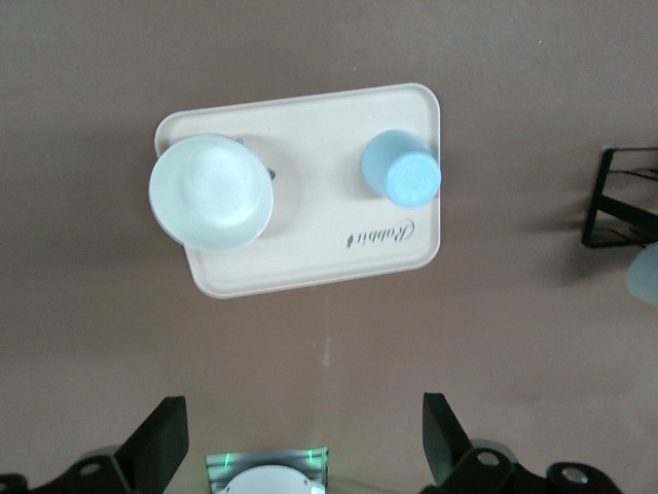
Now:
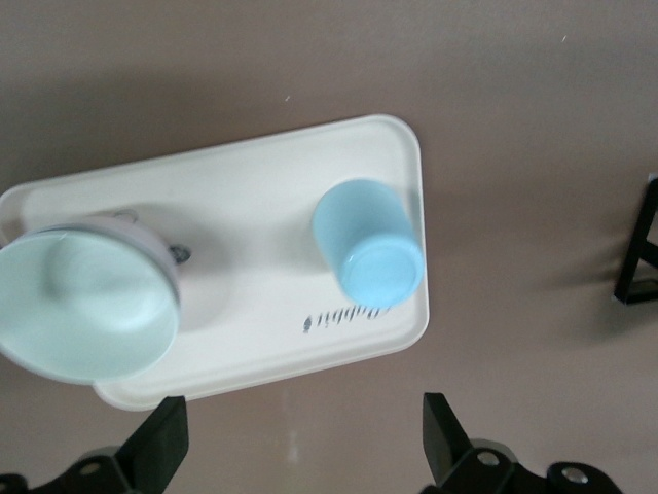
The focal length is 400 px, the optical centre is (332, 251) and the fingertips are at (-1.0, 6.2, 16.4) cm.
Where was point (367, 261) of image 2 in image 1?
[402, 171]
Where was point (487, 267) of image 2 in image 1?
[485, 208]
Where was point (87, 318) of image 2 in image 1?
[202, 214]
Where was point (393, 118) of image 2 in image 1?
[423, 86]
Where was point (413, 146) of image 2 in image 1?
[436, 107]
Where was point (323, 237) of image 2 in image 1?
[370, 166]
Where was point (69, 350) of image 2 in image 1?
[191, 229]
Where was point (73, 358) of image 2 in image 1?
[193, 235]
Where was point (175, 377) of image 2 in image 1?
[249, 275]
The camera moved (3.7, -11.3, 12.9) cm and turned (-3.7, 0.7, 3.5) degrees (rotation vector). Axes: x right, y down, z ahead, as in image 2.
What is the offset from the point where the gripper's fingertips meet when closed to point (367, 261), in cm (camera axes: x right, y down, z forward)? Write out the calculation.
Match in image 1: (402, 171)
Lens distortion: small
Corrected for the turn = (402, 171) rotated by (3.7, -0.7, -3.5) degrees = (392, 140)
Shift in y = 140 - 261 = -121 px
Pixels from centre = 140 - 251 = -111 px
Depth = (focal length * move down - pixels from centre * move ahead) / shift = (400 * (-11.3) - (-111) * 12.9) / (-121) = (-4520 - (-1431.9)) / (-121) = -3088.1 / (-121) = 25.5 cm
Right of the camera = (x - centre x) * depth / focal length = (367 - 332) * 25.5 / 400 = 2.2 cm
Down from the camera = (y - centre y) * depth / focal length = (261 - 251) * 25.5 / 400 = 0.6 cm
Offset = (right, down, depth) - fingertips = (2.2, 0.6, 25.5) - (-1.0, 6.2, 16.4) = (3.2, -5.6, 9.1) cm
Would closing now pinch that exact spot? no
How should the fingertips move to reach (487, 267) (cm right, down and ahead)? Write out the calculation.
Match in image 1: (485, 208)
Lens distortion: small
Corrected for the turn = (485, 208) rotated by (3.7, -0.7, -3.5) degrees = (477, 173)
Shift in y = 173 - 267 = -94 px
Pixels from centre = 173 - 251 = -78 px
Depth = (focal length * move down - pixels from centre * move ahead) / shift = (400 * (-11.3) - (-78) * 12.9) / (-94) = (-4520 - (-1006.2)) / (-94) = -3513.8 / (-94) = 37.4 cm
Right of the camera = (x - centre x) * depth / focal length = (487 - 332) * 37.4 / 400 = 14.5 cm
Down from the camera = (y - centre y) * depth / focal length = (267 - 251) * 37.4 / 400 = 1.5 cm
Offset = (right, down, depth) - fingertips = (14.5, 1.5, 37.4) - (-1.0, 6.2, 16.4) = (15.5, -4.7, 21.0) cm
Would closing now pinch that exact spot? no
